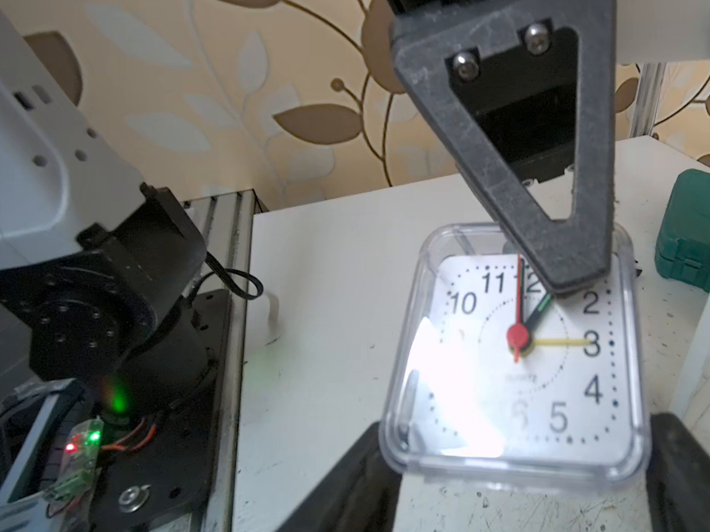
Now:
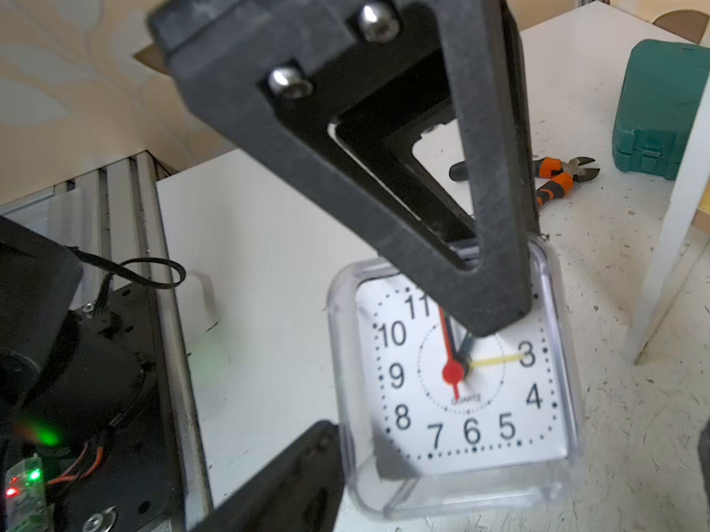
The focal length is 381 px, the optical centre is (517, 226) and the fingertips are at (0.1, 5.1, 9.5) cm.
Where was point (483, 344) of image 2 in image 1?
[548, 324]
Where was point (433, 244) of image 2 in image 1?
[533, 198]
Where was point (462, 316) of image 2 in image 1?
[544, 262]
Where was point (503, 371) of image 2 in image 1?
[564, 355]
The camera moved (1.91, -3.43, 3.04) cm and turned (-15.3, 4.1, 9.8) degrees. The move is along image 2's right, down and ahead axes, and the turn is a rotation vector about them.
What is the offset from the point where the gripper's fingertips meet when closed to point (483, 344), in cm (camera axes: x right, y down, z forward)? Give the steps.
Match in image 1: (548, 324)
Lens distortion: small
With the camera's turn undone = (548, 324) rotated by (15.3, -4.1, -9.8) degrees = (527, 216)
Shift in y = 216 - 344 = -128 px
Pixels from centre = 216 - 226 = -10 px
Depth = (focal length * move down - pixels from centre * move ahead) / shift = (381 * (-3.43) - (-10) * 3.04) / (-128) = (-1306.83 - (-30.4)) / (-128) = -1276.43 / (-128) = 10.0 cm
Right of the camera ≈ -0.9 cm
Down from the camera ≈ 2.9 cm
Offset = (right, down, depth) - fingertips = (-0.9, 2.9, 10.0) - (0.1, 5.1, 9.5) = (-1.0, -2.2, 0.5) cm
Between the fingers? maybe
